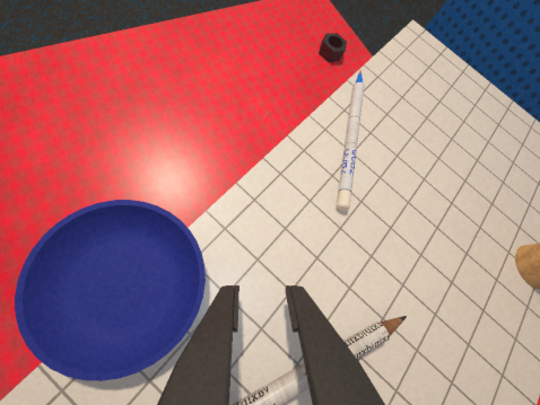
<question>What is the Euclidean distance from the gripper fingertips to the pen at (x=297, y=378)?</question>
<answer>about 4.9 cm</answer>
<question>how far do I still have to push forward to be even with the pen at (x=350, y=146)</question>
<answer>about 8.5 cm</answer>
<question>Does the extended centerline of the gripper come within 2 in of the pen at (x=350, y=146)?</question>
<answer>no</answer>
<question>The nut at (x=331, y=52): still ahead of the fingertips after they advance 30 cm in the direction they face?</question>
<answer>no</answer>
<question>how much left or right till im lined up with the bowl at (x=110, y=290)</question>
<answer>7.9 cm left</answer>
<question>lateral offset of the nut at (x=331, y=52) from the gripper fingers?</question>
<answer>6.3 cm right</answer>
